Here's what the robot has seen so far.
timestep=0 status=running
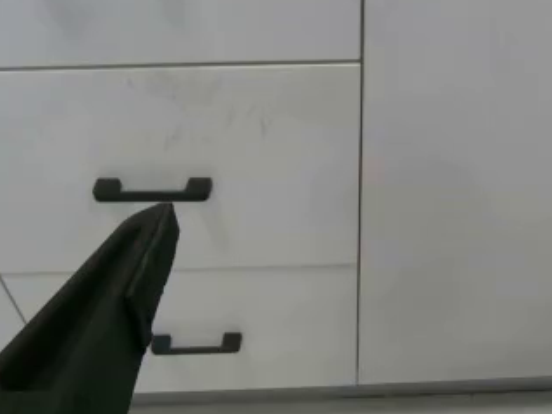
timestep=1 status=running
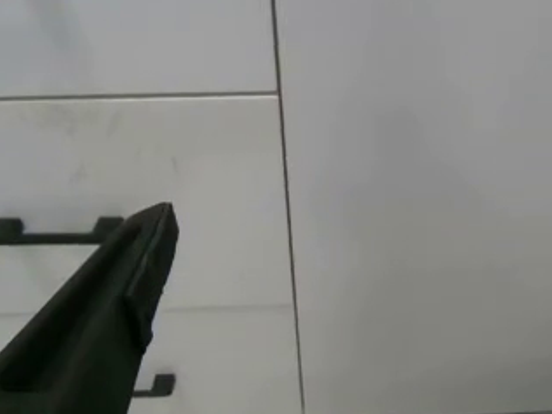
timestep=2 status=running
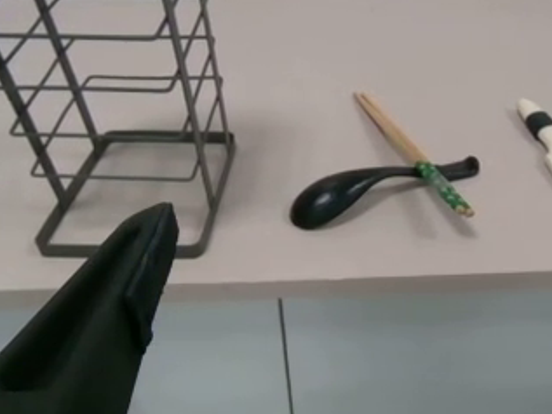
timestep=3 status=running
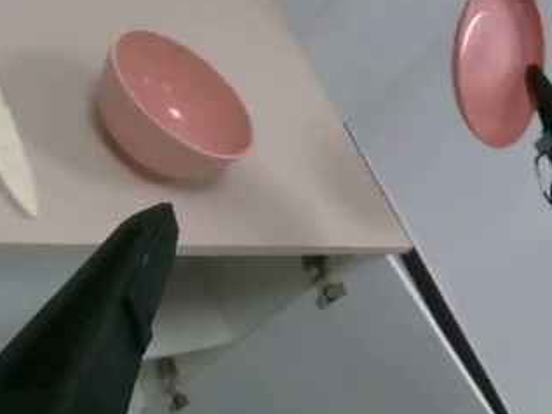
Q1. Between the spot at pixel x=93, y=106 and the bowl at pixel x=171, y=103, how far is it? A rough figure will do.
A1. About 92 millimeters.

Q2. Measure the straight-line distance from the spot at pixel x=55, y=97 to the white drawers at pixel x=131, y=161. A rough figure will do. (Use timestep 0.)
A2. About 77 millimeters.

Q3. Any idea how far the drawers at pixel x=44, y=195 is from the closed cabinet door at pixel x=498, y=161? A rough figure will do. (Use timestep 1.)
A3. About 366 millimeters.

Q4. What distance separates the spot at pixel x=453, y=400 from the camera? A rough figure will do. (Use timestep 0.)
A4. About 786 millimeters.

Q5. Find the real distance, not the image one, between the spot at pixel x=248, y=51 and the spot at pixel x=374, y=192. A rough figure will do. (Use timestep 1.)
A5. About 152 millimeters.

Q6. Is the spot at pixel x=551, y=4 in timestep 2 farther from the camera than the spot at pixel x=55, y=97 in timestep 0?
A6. Yes.

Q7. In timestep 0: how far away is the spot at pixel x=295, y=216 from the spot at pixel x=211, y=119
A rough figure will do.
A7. About 124 millimeters.

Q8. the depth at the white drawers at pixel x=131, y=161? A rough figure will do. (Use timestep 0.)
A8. About 532 millimeters.

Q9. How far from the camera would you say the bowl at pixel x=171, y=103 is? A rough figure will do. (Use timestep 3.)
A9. About 599 millimeters.

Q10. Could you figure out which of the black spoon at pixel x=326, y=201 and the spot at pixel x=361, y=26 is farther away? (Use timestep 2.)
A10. The spot at pixel x=361, y=26.

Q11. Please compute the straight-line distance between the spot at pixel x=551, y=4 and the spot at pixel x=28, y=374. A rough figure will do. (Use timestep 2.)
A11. About 878 millimeters.

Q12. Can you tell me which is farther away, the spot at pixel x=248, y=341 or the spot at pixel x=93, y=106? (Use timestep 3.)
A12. The spot at pixel x=248, y=341.

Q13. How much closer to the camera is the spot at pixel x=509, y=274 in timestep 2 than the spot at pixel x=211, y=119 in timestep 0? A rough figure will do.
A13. 132 millimeters.

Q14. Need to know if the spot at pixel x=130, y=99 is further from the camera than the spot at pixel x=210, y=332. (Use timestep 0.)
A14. No.

